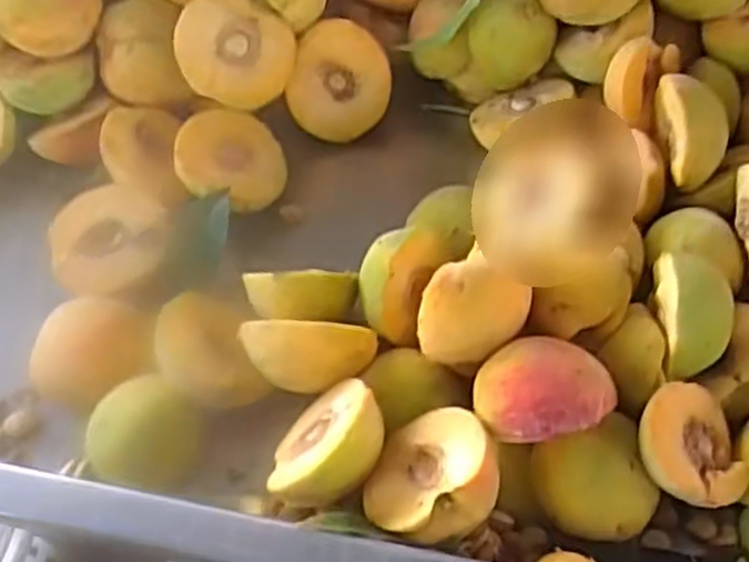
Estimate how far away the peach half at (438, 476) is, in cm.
35.6
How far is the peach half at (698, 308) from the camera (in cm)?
36.9
